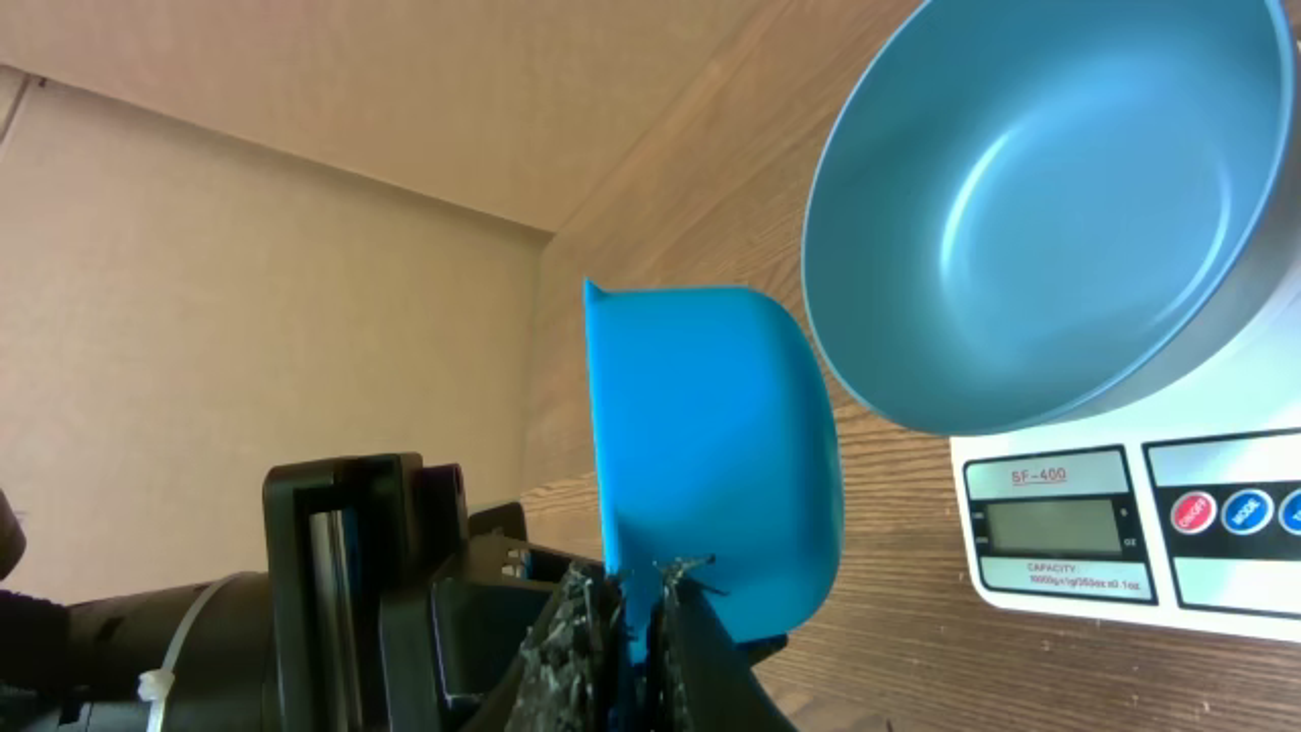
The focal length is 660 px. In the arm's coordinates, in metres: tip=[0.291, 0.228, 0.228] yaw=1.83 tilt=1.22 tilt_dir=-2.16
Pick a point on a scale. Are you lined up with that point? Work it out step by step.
Scale: pixel (1131, 505)
Spot straight below the gripper: right of the image
Error right in the image ≈ -0.035 m
Error up in the image ≈ 0.033 m
Image right, in the arm's axes = (cos(yaw), sin(yaw)) = (cos(1.83), sin(1.83)) = (-0.256, 0.967)
Image up, in the arm's axes = (-sin(yaw), cos(yaw)) = (-0.967, -0.256)
Move = error right · image right + error up · image up = -0.035 · (-0.256, 0.967) + 0.033 · (-0.967, -0.256) = (-0.023, -0.042) m
Target = tip + move = (0.291, 0.228) + (-0.023, -0.042) = (0.268, 0.186) m
Distance to move = √((-0.023)² + (-0.042)²) = 0.048 m
Lined up (within 0.02 m)? 0.048 ≥ 0.02, so no
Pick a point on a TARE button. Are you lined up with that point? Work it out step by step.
TARE button: pixel (1249, 507)
Spot straight below the gripper: right of the image
Error right in the image ≈ -0.003 m
Error up in the image ≈ 0.029 m
Image right, in the arm's axes = (cos(yaw), sin(yaw)) = (cos(1.83), sin(1.83)) = (-0.256, 0.967)
Image up, in the arm's axes = (-sin(yaw), cos(yaw)) = (-0.967, -0.256)
Move = error right · image right + error up · image up = -0.003 · (-0.256, 0.967) + 0.029 · (-0.967, -0.256) = (-0.027, -0.010) m
Target = tip + move = (0.291, 0.228) + (-0.027, -0.010) = (0.264, 0.218) m
Distance to move = √((-0.027)² + (-0.010)²) = 0.029 m
Lined up (within 0.02 m)? 0.029 ≥ 0.02, so no
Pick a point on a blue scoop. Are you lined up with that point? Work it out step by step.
Blue scoop: pixel (712, 405)
Spot straight below the gripper: right of the image
Error right in the image ≈ -0.009 m
Error up in the image ≈ 0.035 m
Image right, in the arm's axes = (cos(yaw), sin(yaw)) = (cos(1.83), sin(1.83)) = (-0.256, 0.967)
Image up, in the arm's axes = (-sin(yaw), cos(yaw)) = (-0.967, -0.256)
Move = error right · image right + error up · image up = -0.009 · (-0.256, 0.967) + 0.035 · (-0.967, -0.256) = (-0.032, -0.018) m
Target = tip + move = (0.291, 0.228) + (-0.032, -0.018) = (0.259, 0.210) m
Distance to move = √((-0.032)² + (-0.018)²) = 0.037 m
Lined up (within 0.02 m)? 0.037 ≥ 0.02, so no
